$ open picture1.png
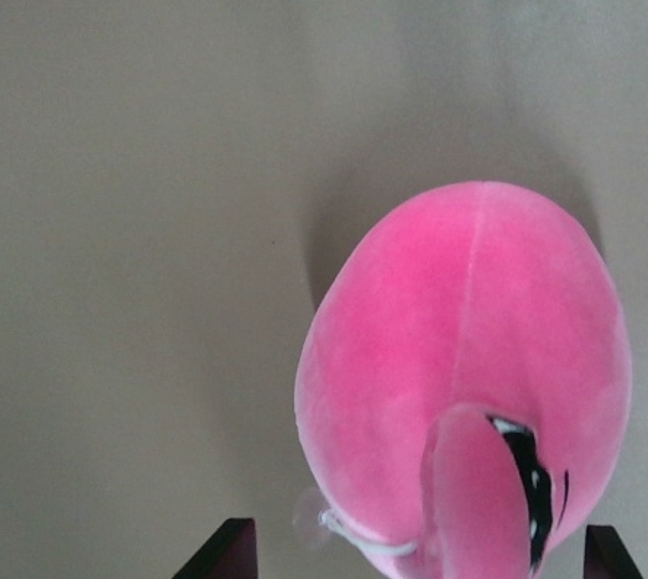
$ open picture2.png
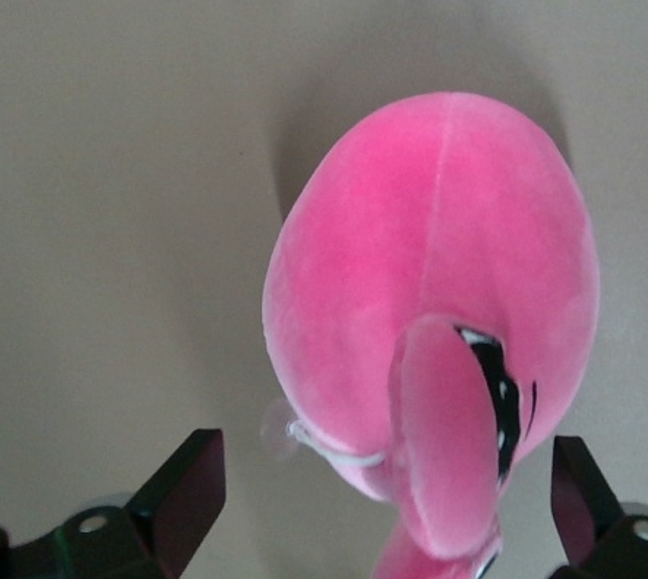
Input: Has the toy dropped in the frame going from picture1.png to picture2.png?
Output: no
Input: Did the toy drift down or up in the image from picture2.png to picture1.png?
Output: down
